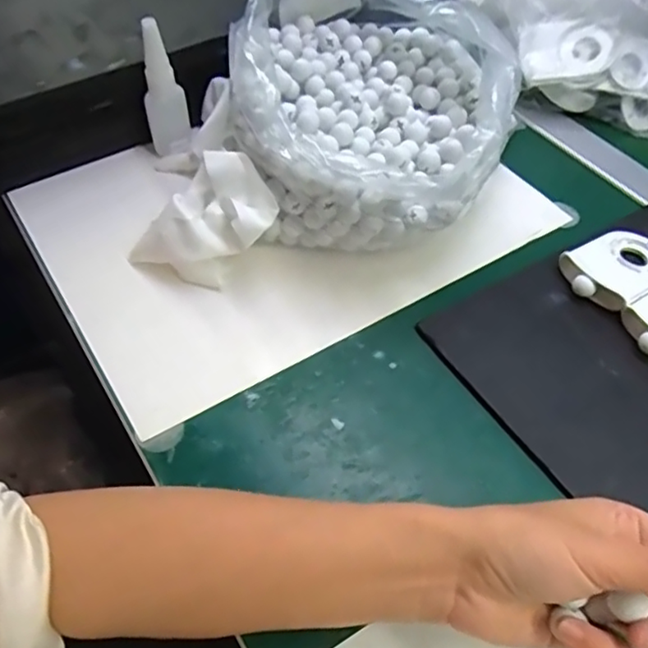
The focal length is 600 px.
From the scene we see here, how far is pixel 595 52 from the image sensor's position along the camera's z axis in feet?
1.88

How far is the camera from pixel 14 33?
0.52 meters

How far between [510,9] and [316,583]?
1.702 ft

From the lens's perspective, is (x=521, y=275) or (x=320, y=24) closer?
(x=521, y=275)

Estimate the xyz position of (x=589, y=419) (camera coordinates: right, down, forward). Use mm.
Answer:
(166, 60, 378)

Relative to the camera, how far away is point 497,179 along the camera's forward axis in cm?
50.7

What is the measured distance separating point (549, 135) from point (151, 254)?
1.312ft

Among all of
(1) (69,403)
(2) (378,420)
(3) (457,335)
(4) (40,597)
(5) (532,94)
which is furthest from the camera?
(1) (69,403)

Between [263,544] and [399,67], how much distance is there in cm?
40.5

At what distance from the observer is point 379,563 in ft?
0.86

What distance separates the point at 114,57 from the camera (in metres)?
0.48

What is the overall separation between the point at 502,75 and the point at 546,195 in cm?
13.2

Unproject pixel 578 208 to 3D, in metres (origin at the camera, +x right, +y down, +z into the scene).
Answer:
(0.214, -0.097, 0.517)

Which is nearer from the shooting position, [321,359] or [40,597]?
[40,597]

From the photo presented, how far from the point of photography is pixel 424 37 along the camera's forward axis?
52.2 centimetres

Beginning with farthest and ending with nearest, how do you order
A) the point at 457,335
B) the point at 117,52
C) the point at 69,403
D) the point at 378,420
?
the point at 69,403 → the point at 117,52 → the point at 457,335 → the point at 378,420

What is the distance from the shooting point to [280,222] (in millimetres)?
450

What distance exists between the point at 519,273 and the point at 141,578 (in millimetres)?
336

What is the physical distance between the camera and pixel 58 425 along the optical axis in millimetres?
923

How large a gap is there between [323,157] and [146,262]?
15.4 centimetres

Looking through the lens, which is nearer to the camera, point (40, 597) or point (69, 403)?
point (40, 597)

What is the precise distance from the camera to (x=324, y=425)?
37.7cm

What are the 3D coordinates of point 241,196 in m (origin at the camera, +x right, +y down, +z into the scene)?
(-0.057, -0.087, 0.420)
